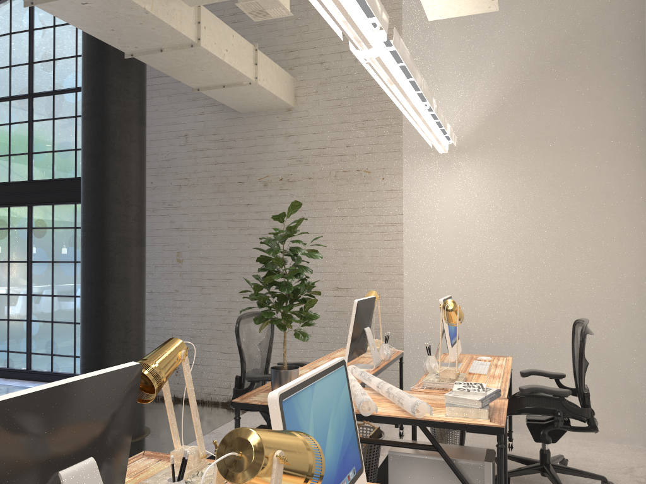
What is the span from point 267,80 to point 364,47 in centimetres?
272

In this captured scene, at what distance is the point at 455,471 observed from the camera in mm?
2811

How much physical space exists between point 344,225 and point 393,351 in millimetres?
1402

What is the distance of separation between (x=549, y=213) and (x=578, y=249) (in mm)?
379

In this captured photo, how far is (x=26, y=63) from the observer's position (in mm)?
7158

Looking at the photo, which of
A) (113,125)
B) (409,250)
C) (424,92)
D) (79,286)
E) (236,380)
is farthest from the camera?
(79,286)

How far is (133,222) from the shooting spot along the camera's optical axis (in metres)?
4.69

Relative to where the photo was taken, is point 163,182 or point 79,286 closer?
point 163,182

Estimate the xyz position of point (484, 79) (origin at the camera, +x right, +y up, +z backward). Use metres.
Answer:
(1.43, 1.51, -4.93)

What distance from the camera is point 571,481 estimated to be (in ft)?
12.3

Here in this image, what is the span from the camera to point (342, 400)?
1546 mm

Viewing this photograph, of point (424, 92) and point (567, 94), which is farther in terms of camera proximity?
point (567, 94)

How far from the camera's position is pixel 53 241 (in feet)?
22.9

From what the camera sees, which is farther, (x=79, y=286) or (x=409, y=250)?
(x=79, y=286)

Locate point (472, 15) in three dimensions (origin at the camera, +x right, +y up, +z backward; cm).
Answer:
(133, 209, -497)

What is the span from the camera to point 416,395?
10.1ft

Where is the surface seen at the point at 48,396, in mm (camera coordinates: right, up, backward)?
(-613, -326, -1249)

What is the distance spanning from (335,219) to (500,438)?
3.16 m

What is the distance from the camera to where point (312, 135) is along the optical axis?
5475 mm

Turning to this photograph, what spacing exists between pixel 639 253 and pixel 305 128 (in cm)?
314

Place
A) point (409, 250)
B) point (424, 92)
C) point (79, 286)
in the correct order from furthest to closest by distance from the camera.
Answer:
point (79, 286)
point (409, 250)
point (424, 92)

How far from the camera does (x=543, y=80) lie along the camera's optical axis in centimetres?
476

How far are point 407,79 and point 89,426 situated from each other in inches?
93.3
